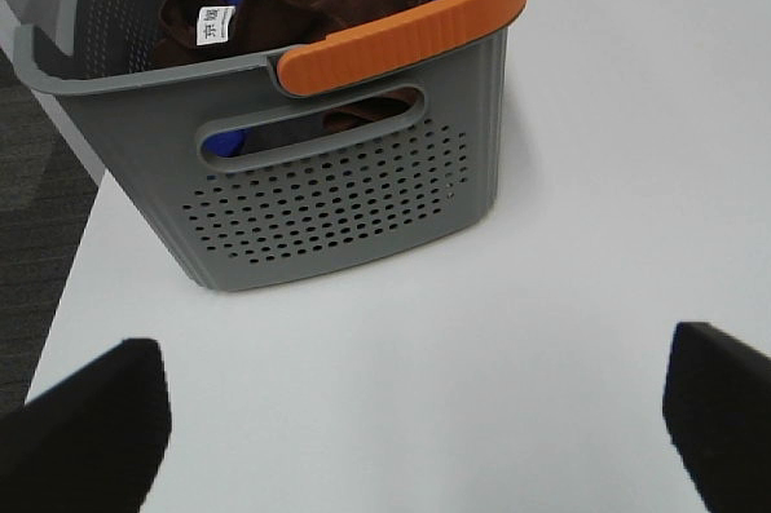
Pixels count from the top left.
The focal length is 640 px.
how far is the grey basket at pixel x=312, y=207 in front of gripper along the direction its pointing
1) 55.4 cm
2) 11.8 cm
3) 120.1 cm
4) 25.5 cm
4) 25.5 cm
I need to line up with the grey basket at pixel x=312, y=207. How far sideways?
1) left 5.5 cm
2) right 5.5 cm
1) left 5.5 cm
